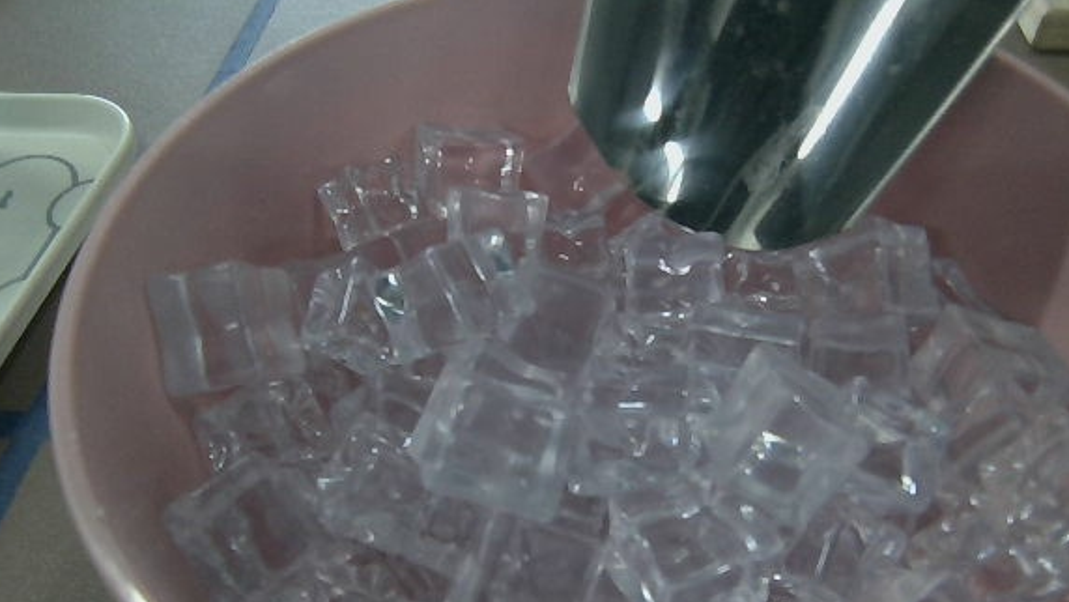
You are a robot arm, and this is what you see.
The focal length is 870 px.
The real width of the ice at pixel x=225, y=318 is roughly 3cm.
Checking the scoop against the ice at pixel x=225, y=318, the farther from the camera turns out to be the ice.
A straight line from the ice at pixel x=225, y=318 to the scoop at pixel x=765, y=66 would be 12cm long.
